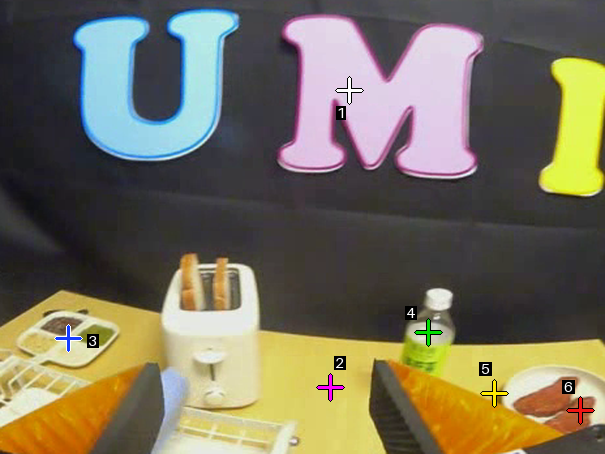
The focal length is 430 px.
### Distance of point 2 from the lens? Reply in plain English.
Depth: 23.6 inches.

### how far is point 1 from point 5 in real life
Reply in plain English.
It comes to 24.1 inches.

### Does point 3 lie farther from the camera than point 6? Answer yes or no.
Yes

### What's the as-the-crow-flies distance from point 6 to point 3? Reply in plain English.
Straight line: 31.8 inches.

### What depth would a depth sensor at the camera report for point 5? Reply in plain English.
About 22.5 inches from the camera.

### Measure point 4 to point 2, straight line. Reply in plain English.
The distance is about 7.8 inches.

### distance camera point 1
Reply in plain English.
26.9 inches from the camera.

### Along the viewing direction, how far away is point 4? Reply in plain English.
Maybe 19.5 inches.

